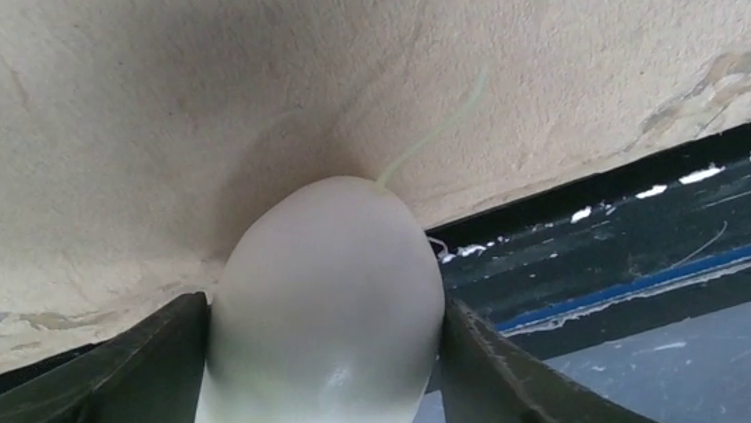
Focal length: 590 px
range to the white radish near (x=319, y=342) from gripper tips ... 1.1 inches
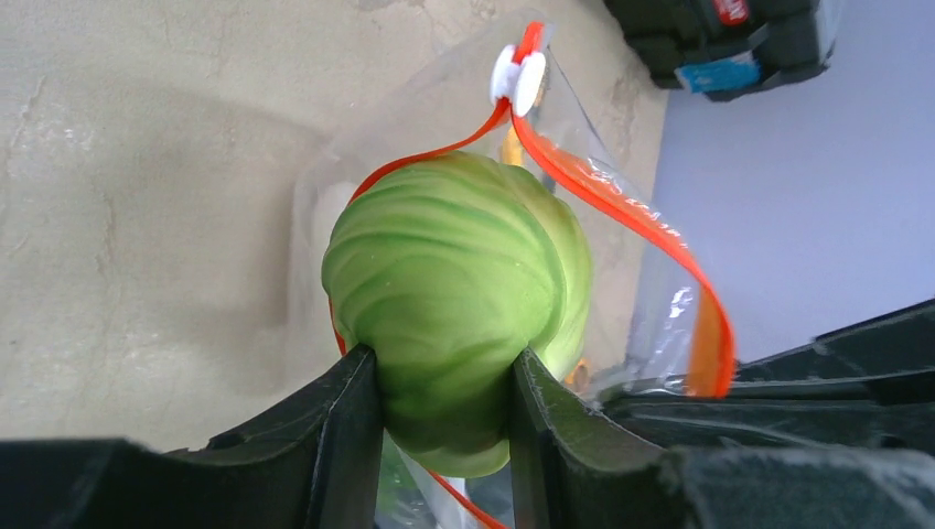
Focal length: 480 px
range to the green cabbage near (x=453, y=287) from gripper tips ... 1.3 inches
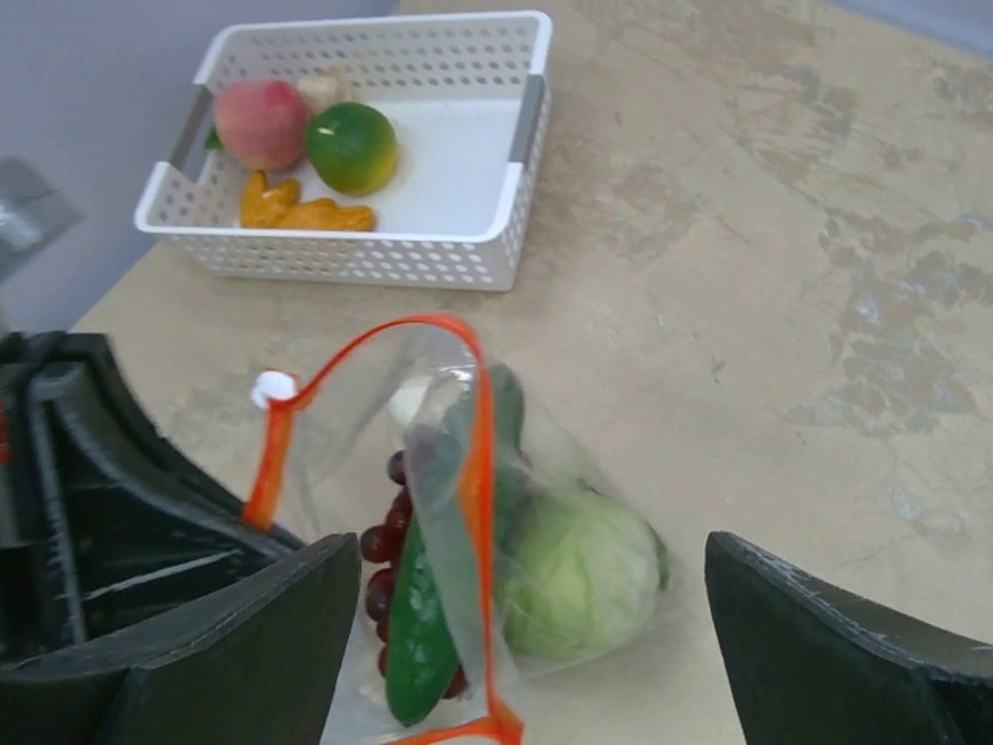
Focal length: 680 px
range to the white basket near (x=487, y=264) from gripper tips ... 13.9 inches
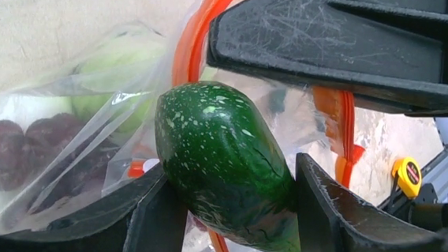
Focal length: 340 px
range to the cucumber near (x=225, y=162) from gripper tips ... 1.8 inches
